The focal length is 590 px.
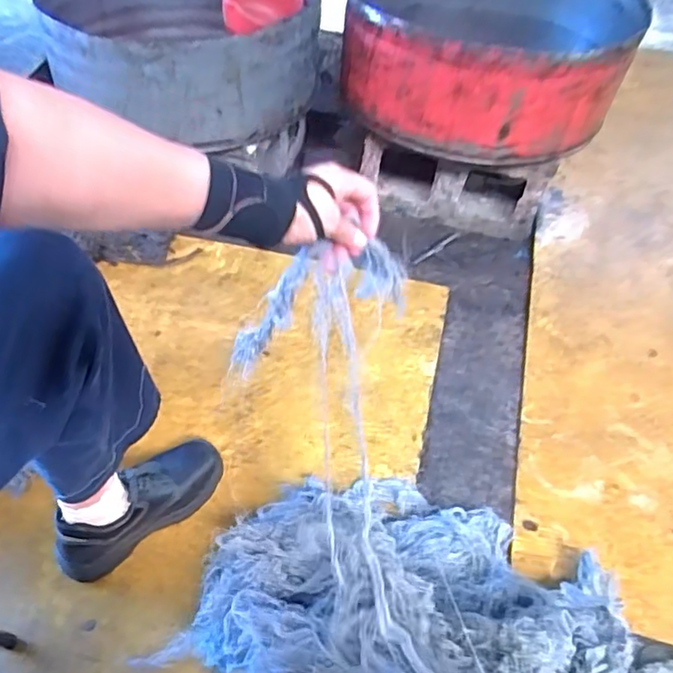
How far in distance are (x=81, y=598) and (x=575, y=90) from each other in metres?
1.134

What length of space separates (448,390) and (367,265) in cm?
50.6

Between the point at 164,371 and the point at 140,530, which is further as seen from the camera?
the point at 164,371

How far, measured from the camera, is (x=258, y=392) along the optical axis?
1013 millimetres

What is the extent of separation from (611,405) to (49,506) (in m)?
0.929

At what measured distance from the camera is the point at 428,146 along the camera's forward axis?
121.4cm

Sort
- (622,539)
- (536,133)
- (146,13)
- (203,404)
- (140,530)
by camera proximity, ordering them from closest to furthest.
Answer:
1. (140,530)
2. (622,539)
3. (203,404)
4. (536,133)
5. (146,13)

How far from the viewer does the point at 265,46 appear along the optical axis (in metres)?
1.152

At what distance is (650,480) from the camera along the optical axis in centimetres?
95.6

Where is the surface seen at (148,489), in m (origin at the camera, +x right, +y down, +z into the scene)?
(-0.262, 0.213, 0.780)

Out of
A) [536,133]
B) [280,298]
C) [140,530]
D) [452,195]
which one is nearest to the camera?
[280,298]

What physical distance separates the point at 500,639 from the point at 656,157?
1379mm

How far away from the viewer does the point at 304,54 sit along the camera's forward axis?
48.21 inches

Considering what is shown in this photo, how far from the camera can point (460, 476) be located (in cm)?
93.1

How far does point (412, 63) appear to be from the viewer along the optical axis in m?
1.122

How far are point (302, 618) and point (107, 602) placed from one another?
1.068ft

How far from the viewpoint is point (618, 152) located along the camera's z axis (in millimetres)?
1592

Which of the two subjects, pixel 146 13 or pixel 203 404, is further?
pixel 146 13

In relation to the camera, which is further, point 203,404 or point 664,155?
point 664,155

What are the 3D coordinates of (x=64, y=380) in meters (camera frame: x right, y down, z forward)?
(-0.239, 0.039, 0.497)

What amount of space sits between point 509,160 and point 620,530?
0.695m

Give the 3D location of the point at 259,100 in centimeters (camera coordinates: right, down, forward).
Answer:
(-15.0, -42.8, 115.6)

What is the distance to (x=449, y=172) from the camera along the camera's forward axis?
4.258 feet
